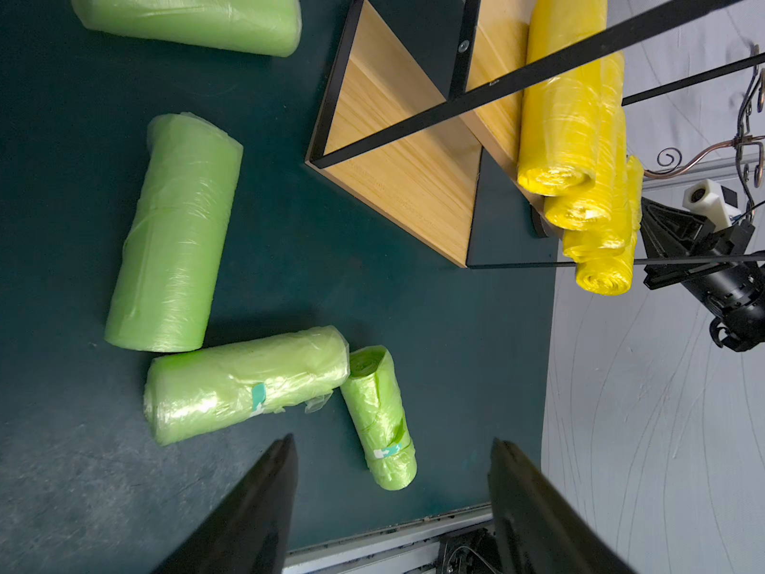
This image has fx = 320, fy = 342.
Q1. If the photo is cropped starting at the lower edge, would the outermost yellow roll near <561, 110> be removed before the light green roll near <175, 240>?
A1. No.

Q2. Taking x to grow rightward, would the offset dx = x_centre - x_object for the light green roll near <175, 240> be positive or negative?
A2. Positive.

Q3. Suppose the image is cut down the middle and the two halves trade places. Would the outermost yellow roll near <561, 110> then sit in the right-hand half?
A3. No.

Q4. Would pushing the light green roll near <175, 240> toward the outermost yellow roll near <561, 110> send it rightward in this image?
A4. Yes.

